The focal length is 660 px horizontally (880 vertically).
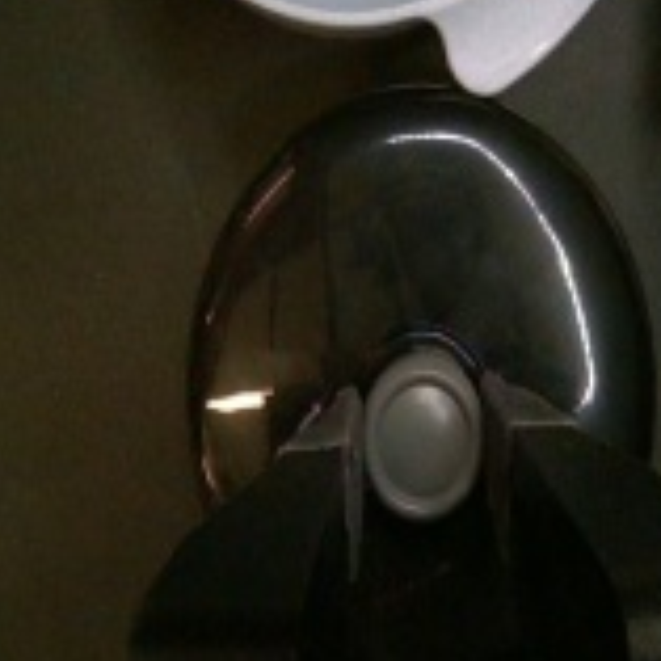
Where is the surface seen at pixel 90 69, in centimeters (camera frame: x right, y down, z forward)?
(-7.6, -6.3, 21.9)

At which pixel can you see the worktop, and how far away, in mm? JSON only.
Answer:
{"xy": [18, 309], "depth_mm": 226}

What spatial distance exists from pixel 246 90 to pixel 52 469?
11.4 cm

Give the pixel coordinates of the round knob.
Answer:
(427, 435)

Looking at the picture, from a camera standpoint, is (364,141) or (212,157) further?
(212,157)

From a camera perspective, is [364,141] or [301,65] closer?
[364,141]

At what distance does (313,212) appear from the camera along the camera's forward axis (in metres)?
0.14

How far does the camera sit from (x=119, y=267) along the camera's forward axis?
0.22 m

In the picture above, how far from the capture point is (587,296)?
137mm

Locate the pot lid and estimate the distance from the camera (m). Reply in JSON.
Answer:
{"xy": [410, 292], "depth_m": 0.140}

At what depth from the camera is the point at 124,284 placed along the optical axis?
8.73 inches

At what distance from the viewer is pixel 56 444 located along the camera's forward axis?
228 mm

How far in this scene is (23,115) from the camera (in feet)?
0.73

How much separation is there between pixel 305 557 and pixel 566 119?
0.16 m

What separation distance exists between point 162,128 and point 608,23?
14.4 cm

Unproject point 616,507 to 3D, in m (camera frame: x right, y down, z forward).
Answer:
(0.039, 0.018, 0.086)

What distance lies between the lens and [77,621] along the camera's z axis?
231 millimetres

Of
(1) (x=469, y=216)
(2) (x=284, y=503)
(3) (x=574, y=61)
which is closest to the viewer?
(2) (x=284, y=503)

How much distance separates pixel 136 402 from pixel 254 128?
0.255 ft

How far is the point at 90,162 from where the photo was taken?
22.1 centimetres
